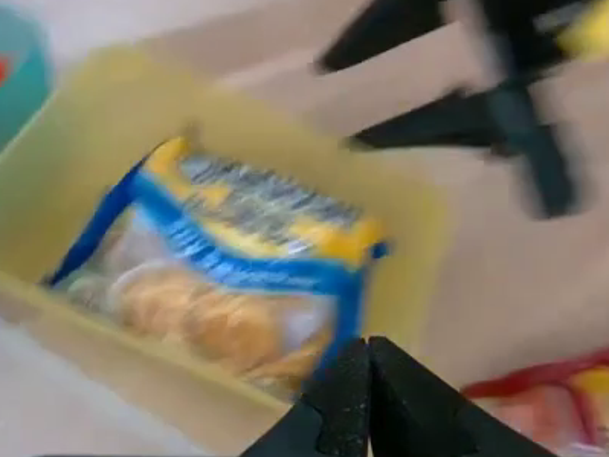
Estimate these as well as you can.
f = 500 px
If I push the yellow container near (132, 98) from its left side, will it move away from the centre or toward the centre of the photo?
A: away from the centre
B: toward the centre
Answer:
B
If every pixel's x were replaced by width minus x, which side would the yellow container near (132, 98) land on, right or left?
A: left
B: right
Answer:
B
